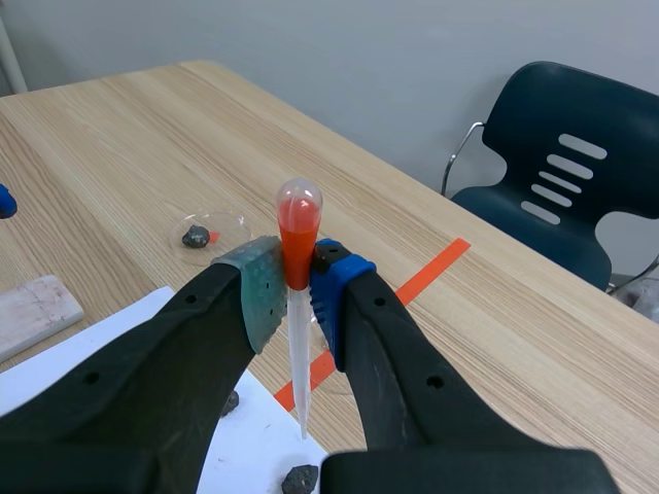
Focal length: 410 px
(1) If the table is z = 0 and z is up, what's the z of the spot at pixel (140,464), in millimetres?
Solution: 295
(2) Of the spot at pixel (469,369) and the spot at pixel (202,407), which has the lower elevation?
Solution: spot at pixel (469,369)
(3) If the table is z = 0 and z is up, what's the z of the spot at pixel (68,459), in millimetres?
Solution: 295
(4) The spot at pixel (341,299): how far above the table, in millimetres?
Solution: 269
